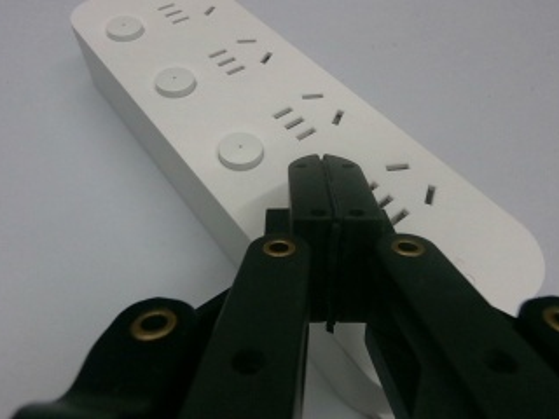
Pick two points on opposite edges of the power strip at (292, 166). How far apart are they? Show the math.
True span ≈ 7.5 cm
Edge pixels: (226, 252), (351, 92)
Apparent span = sqrt((351 - 226)^2 + (252 - 92)^2) = 203 px
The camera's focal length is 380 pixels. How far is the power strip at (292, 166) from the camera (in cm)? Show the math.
Distance = focal length * true span / apparent span = 380 * 7.5 / 203 = 14.0 cm
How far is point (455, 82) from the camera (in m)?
0.201
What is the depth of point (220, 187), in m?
0.115
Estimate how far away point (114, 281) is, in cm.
12.8
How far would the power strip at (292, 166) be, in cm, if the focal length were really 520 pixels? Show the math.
Distance = focal length * true span / apparent span = 520 * 7.5 / 203 = 19.2 cm
